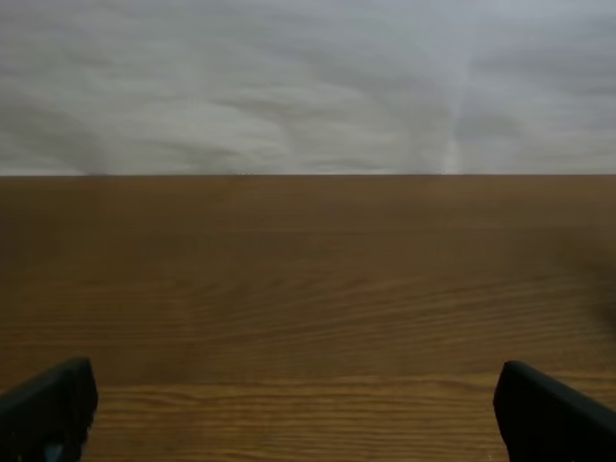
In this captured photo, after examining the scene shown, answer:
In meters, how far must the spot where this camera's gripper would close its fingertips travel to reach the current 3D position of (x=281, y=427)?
0.20

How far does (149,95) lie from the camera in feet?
1.88

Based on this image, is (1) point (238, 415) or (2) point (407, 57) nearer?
(1) point (238, 415)

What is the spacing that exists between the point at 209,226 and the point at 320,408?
27.8 centimetres

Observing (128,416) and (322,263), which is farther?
(322,263)

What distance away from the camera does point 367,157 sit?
642 mm

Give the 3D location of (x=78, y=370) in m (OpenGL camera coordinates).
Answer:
(-0.052, -0.032, -0.092)

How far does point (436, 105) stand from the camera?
608 mm

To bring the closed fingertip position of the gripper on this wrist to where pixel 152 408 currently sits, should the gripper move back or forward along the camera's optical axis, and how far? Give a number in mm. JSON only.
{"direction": "forward", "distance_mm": 187}

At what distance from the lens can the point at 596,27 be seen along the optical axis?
56.8 cm

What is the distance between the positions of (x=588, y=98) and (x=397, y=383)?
1.804 ft

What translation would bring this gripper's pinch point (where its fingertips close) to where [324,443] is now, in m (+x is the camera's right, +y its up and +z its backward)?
(0.014, -0.101, -0.170)

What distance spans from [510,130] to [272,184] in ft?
1.20

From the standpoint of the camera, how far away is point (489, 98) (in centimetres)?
60.7

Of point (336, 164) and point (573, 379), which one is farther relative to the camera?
point (336, 164)

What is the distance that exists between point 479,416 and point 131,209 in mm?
450

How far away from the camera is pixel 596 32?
1.874 ft

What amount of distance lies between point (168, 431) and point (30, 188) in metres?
0.48

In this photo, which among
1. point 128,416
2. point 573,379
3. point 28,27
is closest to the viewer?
point 128,416

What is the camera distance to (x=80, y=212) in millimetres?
522

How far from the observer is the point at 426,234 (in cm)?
50.0

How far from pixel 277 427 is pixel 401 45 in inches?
19.61

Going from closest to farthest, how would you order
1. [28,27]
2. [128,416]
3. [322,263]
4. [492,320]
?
[128,416]
[492,320]
[322,263]
[28,27]

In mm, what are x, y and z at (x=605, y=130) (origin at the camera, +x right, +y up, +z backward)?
(447, 152, -643)

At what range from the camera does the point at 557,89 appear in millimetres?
607

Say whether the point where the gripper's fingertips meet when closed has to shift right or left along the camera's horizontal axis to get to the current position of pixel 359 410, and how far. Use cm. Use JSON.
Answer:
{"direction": "right", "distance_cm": 4.0}

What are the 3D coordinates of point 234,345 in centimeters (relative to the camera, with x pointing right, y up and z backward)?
(-6.0, -9.4, -33.6)
